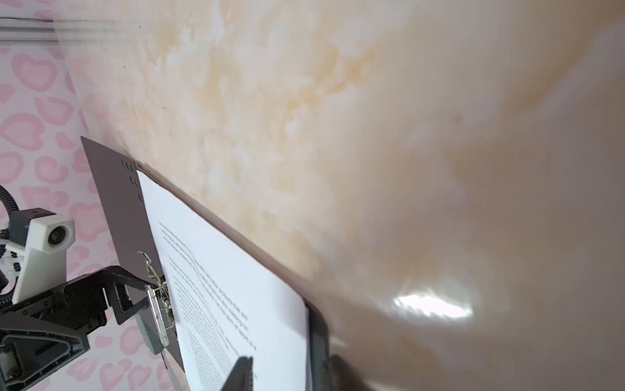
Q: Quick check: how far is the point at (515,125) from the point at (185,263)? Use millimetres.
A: ~207 mm
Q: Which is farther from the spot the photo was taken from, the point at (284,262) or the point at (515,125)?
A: the point at (284,262)
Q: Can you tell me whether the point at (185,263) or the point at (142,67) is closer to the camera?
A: the point at (142,67)
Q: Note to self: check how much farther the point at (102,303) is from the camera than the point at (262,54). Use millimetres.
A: ~238 mm
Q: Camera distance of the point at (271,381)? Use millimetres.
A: ~126 mm
